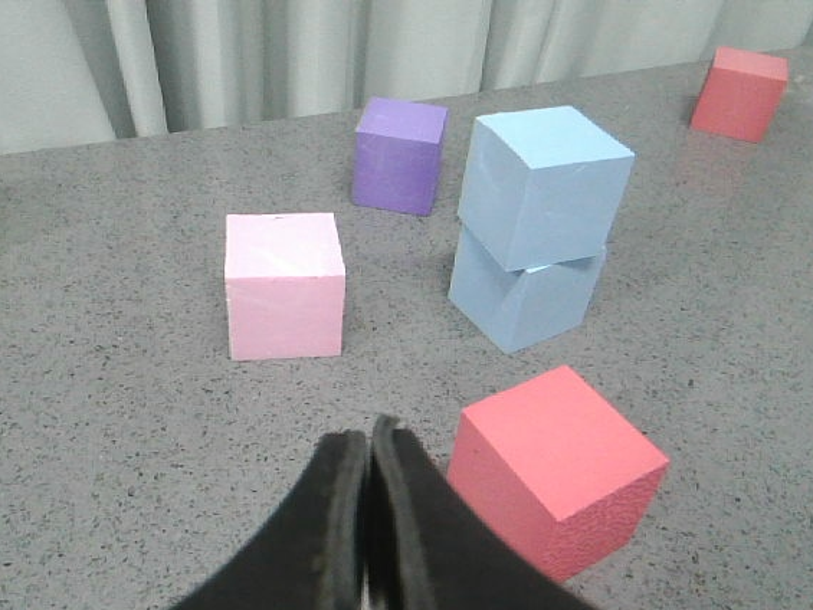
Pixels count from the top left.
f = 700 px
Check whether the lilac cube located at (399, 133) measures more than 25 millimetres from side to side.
Yes.

